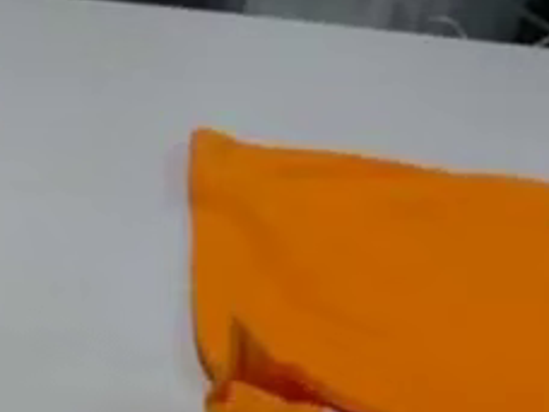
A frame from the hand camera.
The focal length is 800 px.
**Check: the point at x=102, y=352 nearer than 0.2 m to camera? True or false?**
false

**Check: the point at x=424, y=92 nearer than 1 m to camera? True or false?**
true

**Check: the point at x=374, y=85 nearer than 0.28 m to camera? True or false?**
false

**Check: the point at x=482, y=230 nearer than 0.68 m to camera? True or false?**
true

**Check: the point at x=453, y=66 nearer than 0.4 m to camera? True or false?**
false

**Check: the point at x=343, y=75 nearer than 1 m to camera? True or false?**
true

